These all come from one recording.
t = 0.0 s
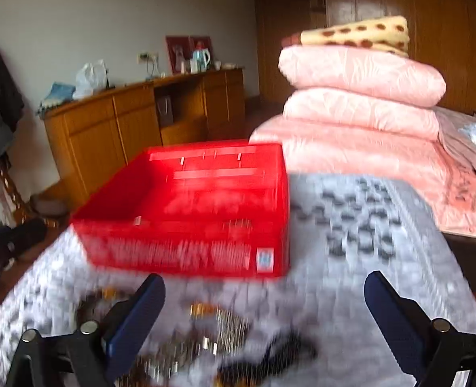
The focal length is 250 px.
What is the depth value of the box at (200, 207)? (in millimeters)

371

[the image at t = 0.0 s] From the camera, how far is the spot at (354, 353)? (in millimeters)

150

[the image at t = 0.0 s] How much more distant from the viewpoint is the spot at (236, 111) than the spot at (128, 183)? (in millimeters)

2468

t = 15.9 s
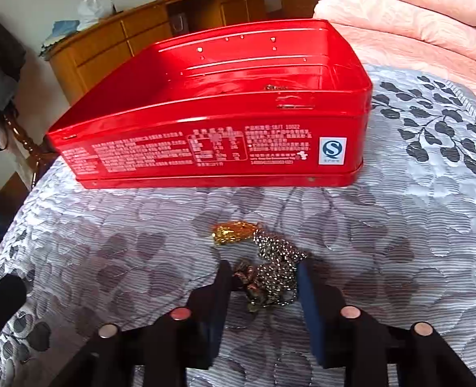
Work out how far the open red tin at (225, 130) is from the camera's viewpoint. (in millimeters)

134

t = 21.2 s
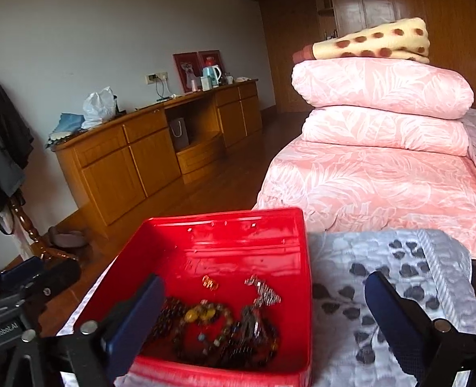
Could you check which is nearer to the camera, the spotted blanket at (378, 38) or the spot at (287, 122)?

spotted blanket at (378, 38)

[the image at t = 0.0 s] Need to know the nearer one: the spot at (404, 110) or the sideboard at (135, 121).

spot at (404, 110)

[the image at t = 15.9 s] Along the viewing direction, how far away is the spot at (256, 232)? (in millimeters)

140

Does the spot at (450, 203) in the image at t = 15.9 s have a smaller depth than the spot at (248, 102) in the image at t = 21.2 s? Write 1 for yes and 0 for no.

1

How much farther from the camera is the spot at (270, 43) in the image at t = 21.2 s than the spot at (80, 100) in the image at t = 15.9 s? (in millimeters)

3350

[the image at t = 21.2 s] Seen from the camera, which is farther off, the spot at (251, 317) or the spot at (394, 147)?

spot at (394, 147)

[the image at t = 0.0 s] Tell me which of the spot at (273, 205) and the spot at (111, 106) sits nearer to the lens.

spot at (273, 205)

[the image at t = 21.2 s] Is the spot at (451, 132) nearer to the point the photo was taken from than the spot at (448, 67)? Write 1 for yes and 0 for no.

1

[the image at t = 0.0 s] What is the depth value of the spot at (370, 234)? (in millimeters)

272

